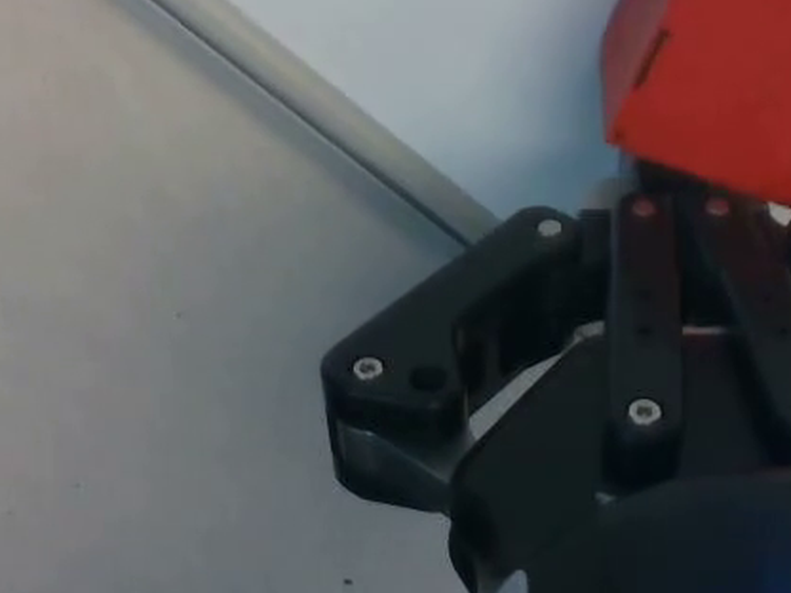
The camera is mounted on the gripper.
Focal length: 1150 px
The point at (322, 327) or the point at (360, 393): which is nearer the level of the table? Of the point at (322, 327) and the point at (360, 393), the point at (322, 327) is lower.
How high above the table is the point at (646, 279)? The point at (646, 279) is 4.4 inches above the table.
